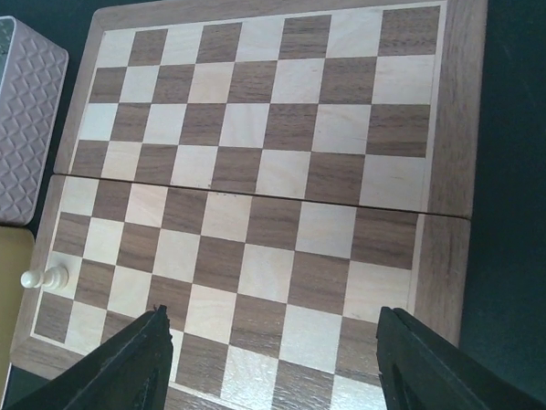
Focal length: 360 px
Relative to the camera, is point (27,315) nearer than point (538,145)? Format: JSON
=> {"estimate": false}
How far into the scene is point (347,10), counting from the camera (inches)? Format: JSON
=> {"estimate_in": 8.6}
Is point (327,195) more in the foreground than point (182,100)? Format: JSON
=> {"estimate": true}
